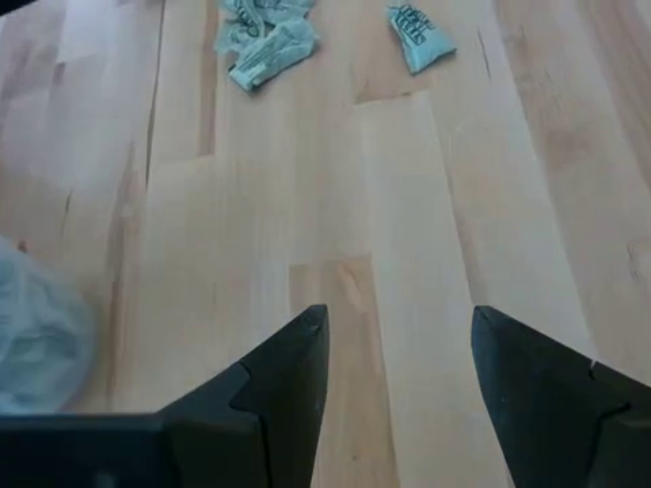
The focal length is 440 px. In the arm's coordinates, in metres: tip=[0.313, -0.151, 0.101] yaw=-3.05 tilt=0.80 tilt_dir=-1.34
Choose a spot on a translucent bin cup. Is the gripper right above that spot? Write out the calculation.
Translucent bin cup: pixel (10, 353)
Spot straight below the gripper: (415, 381)
Gap right in the picture ≈ -0.167 m
Gap up in the picture ≈ 0.008 m
Picture right, in the arm's axes = (cos(yaw), sin(yaw)) = (cos(-3.05), sin(-3.05)) = (-0.996, -0.091)
Picture up, in the arm's axes = (-sin(yaw), cos(yaw)) = (0.091, -0.996)
Move = gap right · picture right + gap up · picture up = -0.167 · (-0.996, -0.091) + 0.008 · (0.091, -0.996) = (0.167, 0.007) m
Target = tip + move = (0.313, -0.151) + (0.167, 0.007) = (0.480, -0.144) m
Length of the move = √(0.167² + 0.007²) = 0.167 m
Lined up (within 0.02 m)? 0.167 ≥ 0.02, so no
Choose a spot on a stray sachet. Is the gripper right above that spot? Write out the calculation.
Stray sachet: pixel (286, 46)
Spot straight below the gripper: (415, 381)
Gap right in the picture ≈ -0.068 m
Gap up in the picture ≈ 0.201 m
Picture right, in the arm's axes = (cos(yaw), sin(yaw)) = (cos(-3.05), sin(-3.05)) = (-0.996, -0.091)
Picture up, in the arm's axes = (-sin(yaw), cos(yaw)) = (0.091, -0.996)
Move = gap right · picture right + gap up · picture up = -0.068 · (-0.996, -0.091) + 0.201 · (0.091, -0.996) = (0.086, -0.194) m
Target = tip + move = (0.313, -0.151) + (0.086, -0.194) = (0.399, -0.345) m
Length of the move = √(0.086² + (-0.194)²) = 0.212 m
Lined up (within 0.02 m)? 0.212 ≥ 0.02, so no
